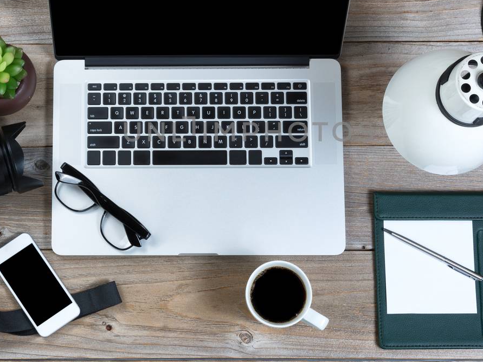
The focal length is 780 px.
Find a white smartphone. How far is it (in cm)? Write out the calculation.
Location: (35, 285)
Edges: (7, 244), (63, 326)
Size in pixels = √((63 - 7)² + (326 - 244)²) = 99 px
Real size ≈ 12.2 cm
Depth = focal length × real size / size in pixels = 780 × 12.2 / 99 = 96.1 cm
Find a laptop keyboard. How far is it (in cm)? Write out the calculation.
Location: (198, 124)
Edges: (87, 124), (309, 124)
Size in pixels = 309 - 87 = 222 px
Real size ≈ 27.3 cm
Depth = focal length × real size / size in pixels = 780 × 27.3 / 222 = 95.9 cm
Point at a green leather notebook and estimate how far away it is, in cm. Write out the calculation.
Location: (427, 278)
Edges: (429, 193), (441, 348)
Size in pixels = √((441 - 429)² + (348 - 193)²) = 155 px
Real size ≈ 19.1 cm
Depth = focal length × real size / size in pixels = 780 × 19.1 / 155 = 96.1 cm
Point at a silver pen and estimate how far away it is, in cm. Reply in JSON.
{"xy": [437, 257], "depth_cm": 95.4}
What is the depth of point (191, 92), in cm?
95.9
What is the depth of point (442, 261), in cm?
95.6
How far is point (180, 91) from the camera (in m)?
0.96
